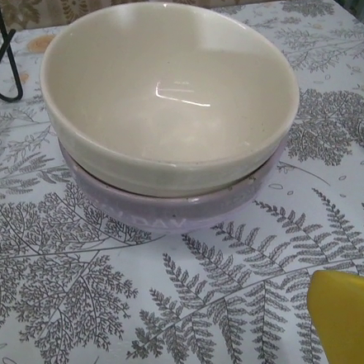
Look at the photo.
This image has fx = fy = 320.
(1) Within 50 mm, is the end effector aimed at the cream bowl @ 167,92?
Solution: yes
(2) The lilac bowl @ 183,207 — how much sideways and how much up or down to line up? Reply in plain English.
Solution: Move 14 mm to the right and 2 mm up to align with the lilac bowl @ 183,207.
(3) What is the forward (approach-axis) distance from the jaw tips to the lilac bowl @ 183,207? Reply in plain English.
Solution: About 40 mm, forward only.
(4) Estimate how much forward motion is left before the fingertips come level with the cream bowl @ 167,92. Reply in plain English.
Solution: About 122 mm.
